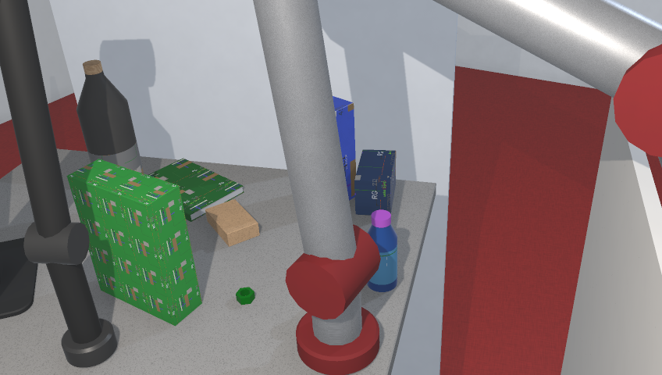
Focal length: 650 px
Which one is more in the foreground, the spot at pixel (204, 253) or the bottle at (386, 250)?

The bottle at (386, 250)

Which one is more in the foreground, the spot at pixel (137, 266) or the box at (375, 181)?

The spot at pixel (137, 266)

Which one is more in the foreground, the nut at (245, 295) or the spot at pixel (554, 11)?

The spot at pixel (554, 11)

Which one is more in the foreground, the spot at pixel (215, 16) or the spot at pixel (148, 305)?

The spot at pixel (148, 305)

